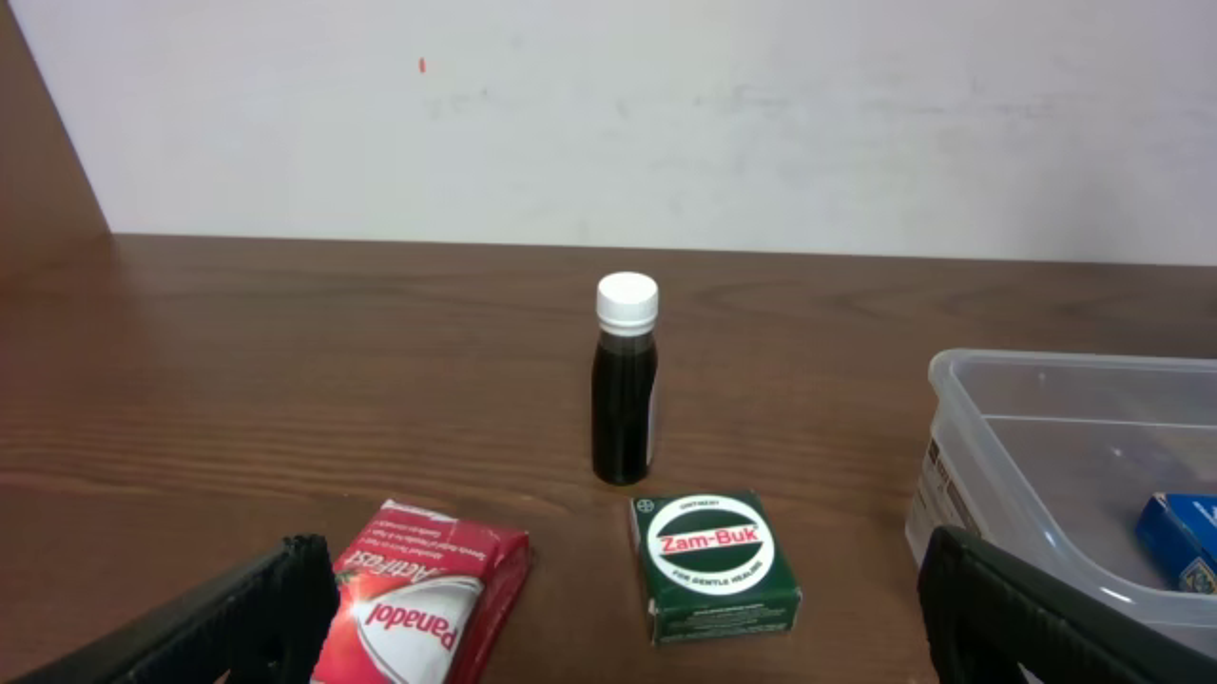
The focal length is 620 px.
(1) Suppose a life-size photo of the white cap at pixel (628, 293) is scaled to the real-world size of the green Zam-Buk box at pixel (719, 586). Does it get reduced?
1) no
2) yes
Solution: 1
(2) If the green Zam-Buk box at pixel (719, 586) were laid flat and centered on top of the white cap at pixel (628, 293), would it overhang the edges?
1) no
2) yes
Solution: 2
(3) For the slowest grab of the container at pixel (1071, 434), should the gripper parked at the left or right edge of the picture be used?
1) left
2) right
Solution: 1
